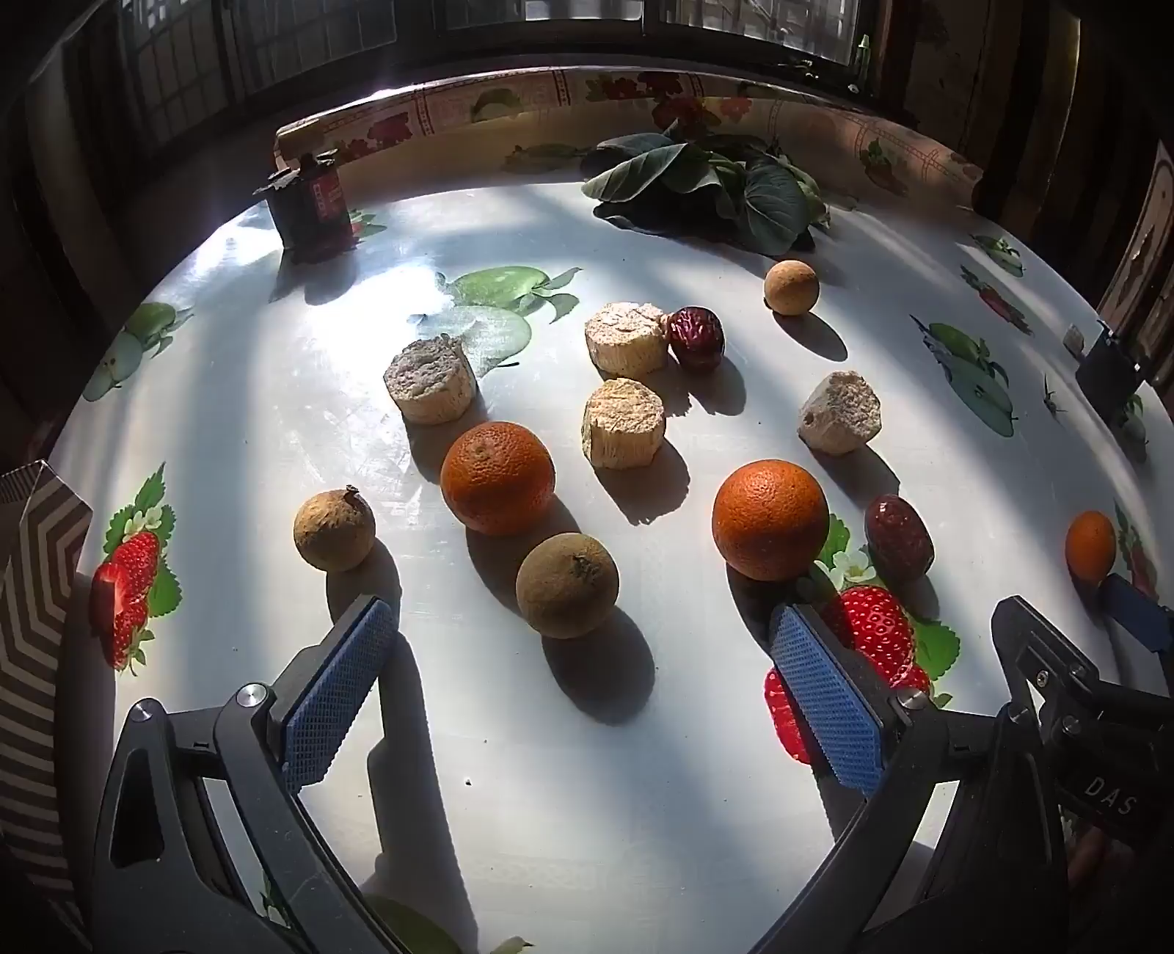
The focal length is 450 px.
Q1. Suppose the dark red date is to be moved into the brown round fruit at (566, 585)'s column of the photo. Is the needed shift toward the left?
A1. yes

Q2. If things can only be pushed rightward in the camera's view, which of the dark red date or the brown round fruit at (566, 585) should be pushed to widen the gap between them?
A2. the dark red date

